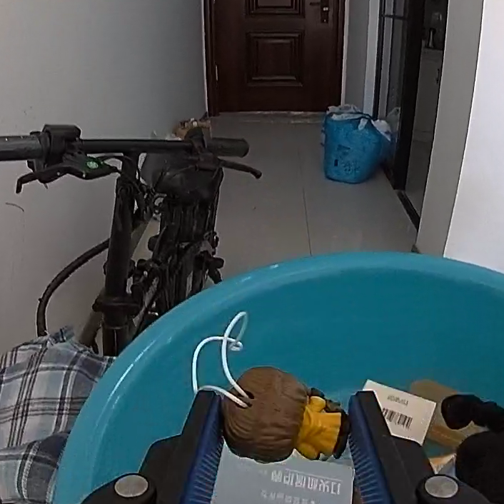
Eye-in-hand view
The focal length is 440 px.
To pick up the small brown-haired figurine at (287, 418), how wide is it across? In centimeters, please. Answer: 3.3 cm
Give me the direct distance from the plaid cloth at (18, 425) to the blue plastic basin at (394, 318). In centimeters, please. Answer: 29.8 cm
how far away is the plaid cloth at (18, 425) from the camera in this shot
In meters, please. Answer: 0.279 m
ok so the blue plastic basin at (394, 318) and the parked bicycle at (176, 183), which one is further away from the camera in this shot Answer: the parked bicycle
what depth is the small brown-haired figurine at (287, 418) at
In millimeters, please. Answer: 113 mm
